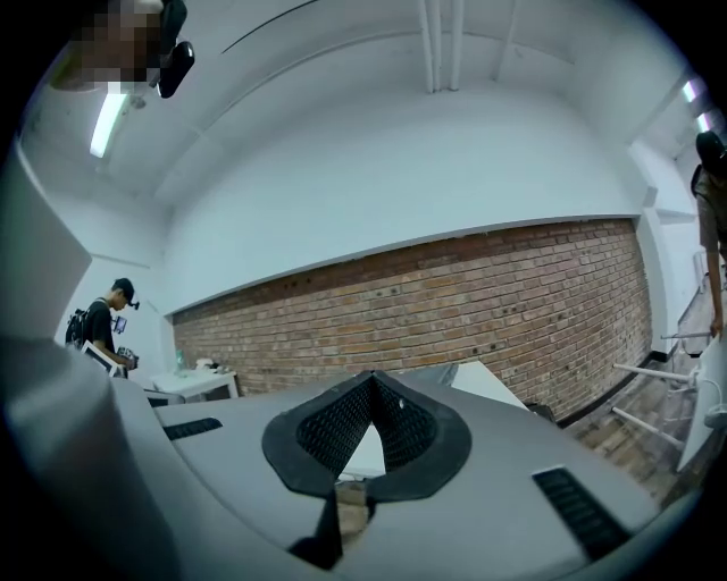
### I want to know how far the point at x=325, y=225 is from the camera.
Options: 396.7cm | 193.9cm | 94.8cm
94.8cm

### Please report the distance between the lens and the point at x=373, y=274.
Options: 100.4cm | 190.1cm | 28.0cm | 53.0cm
100.4cm

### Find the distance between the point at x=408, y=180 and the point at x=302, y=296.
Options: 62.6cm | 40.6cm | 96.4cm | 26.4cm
96.4cm

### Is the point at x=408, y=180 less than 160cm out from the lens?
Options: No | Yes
Yes

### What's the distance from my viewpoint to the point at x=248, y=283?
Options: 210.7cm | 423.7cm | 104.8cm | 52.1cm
104.8cm

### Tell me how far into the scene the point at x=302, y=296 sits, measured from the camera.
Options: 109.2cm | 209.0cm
109.2cm

